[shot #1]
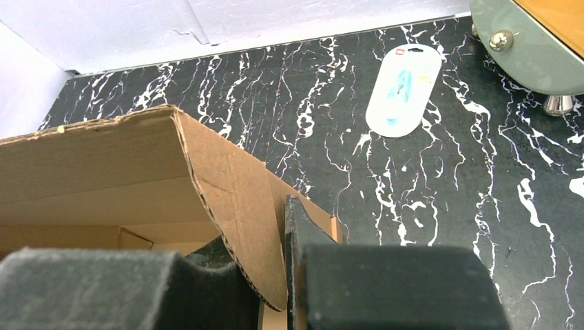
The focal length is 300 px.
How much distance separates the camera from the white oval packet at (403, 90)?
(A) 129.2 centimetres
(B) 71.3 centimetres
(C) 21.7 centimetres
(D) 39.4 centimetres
D
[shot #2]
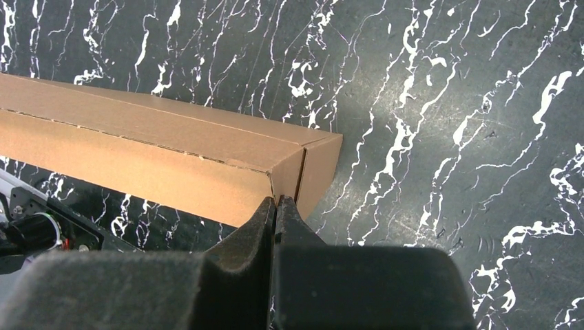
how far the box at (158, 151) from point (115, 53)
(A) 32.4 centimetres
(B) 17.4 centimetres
A
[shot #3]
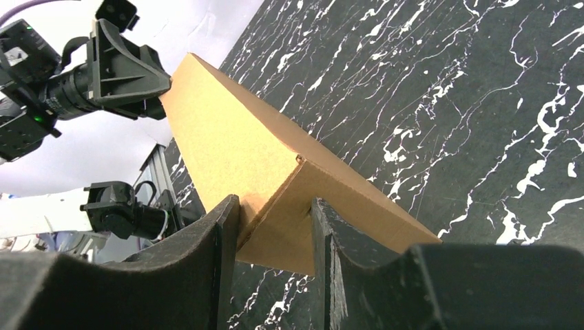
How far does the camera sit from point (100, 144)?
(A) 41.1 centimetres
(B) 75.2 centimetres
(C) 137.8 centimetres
B
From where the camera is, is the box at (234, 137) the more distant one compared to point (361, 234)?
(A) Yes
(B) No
A
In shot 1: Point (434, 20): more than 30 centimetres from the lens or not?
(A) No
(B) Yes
B
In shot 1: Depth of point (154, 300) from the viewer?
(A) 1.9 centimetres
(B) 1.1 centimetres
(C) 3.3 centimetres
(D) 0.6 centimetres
C
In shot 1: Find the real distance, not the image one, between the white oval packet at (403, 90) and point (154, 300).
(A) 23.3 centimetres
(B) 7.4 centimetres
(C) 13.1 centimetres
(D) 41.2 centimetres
D
